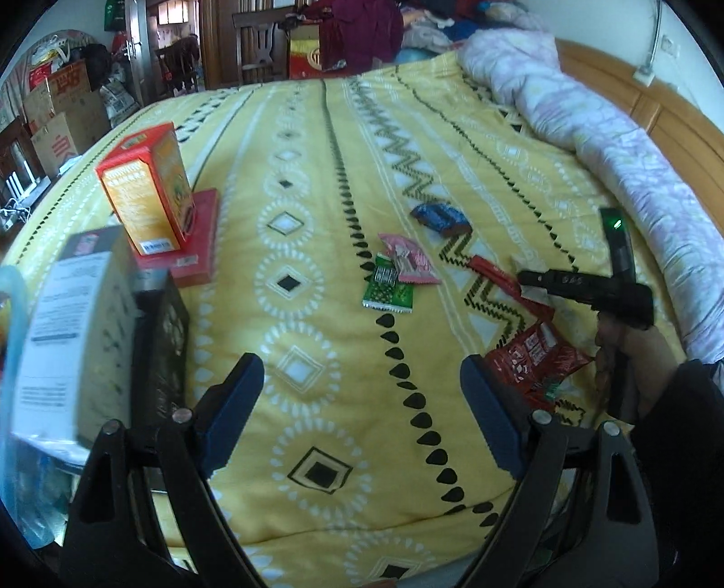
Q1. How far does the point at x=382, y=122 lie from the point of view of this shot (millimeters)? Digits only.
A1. 596

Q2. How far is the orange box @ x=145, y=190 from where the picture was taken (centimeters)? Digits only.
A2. 20.4

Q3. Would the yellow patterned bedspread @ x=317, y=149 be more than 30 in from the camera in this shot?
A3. No.

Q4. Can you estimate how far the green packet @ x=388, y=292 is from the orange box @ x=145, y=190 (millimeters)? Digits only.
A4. 275

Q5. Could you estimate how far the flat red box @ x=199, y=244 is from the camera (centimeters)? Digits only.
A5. 29.5

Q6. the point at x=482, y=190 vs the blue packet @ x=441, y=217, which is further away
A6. point at x=482, y=190

